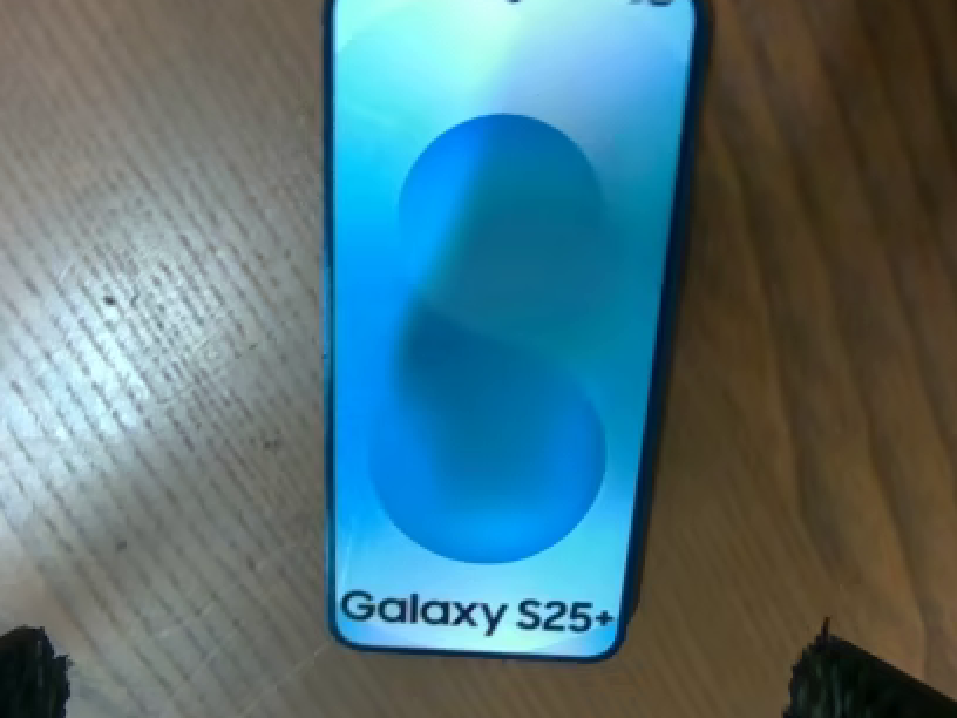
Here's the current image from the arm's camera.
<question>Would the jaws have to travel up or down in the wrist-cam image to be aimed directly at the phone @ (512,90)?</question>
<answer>up</answer>
